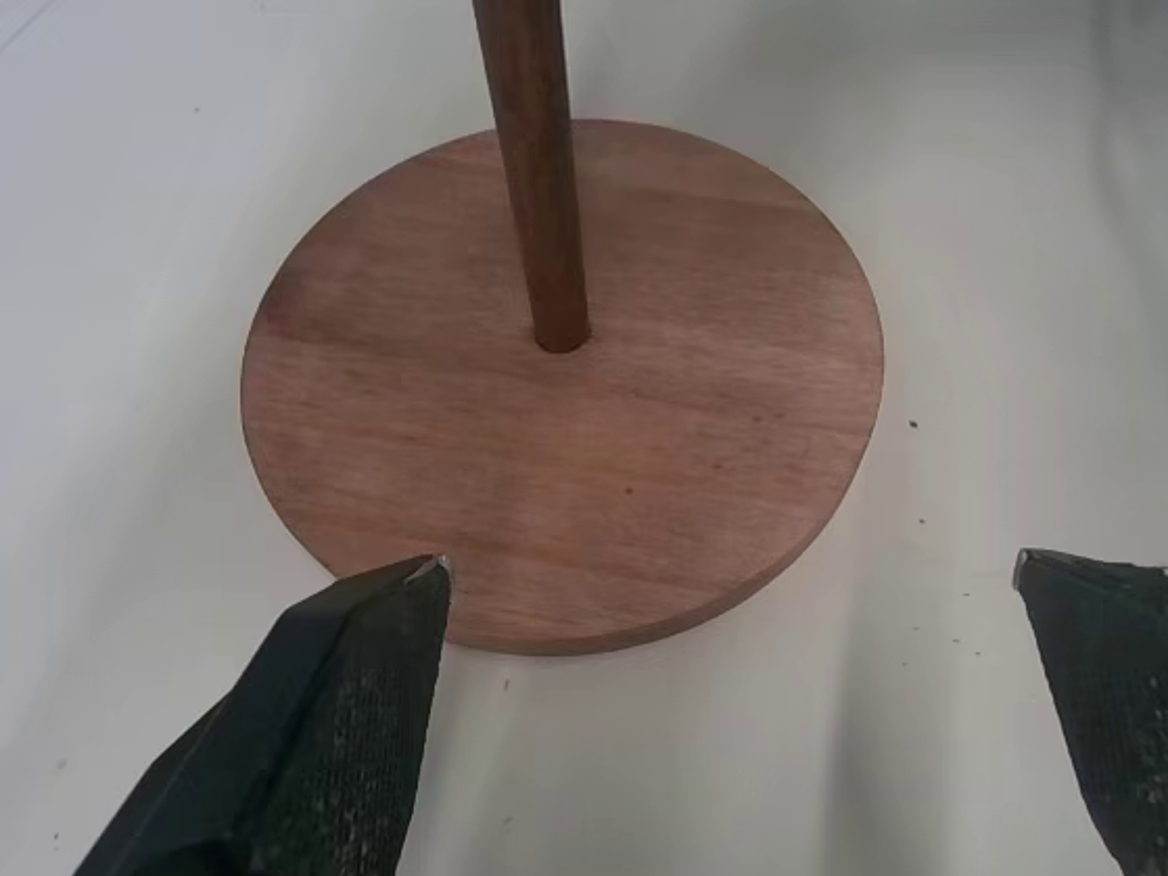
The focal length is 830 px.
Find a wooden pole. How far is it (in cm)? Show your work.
Location: (529, 187)
Opposite edges: (506, 178), (576, 167)
Size in pixels = sqrt((576 - 506)^2 + (178 - 167)^2) = 71 px
Actual size: about 1.2 cm
Distance from the camera = focal length * actual size / size in pixels = 830 * 1.2 / 71 = 14.0 cm
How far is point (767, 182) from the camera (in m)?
0.201
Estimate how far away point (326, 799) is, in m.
0.067
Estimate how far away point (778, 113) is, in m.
0.229
